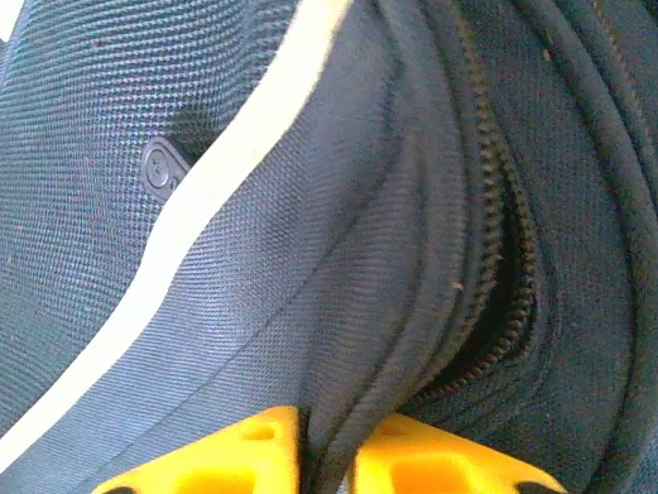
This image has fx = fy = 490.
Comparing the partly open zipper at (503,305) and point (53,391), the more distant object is point (53,391).
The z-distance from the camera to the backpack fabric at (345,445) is 7.9 cm.
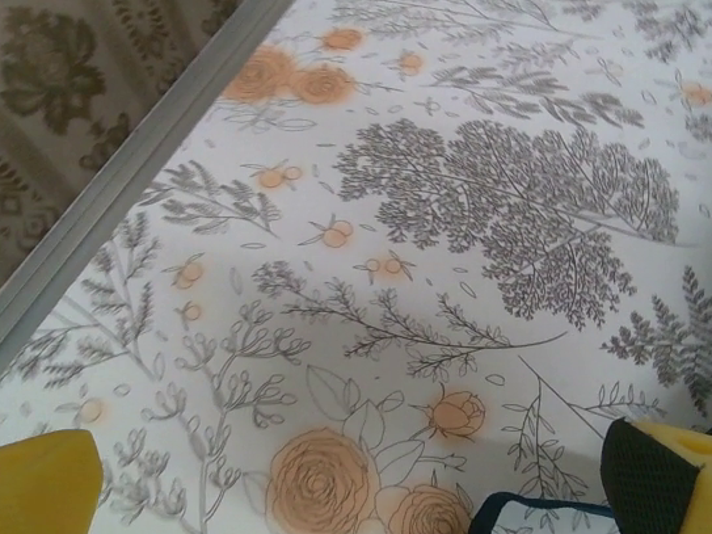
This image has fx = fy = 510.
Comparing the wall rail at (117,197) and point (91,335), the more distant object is the wall rail at (117,197).
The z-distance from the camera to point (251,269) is 22.8 cm.
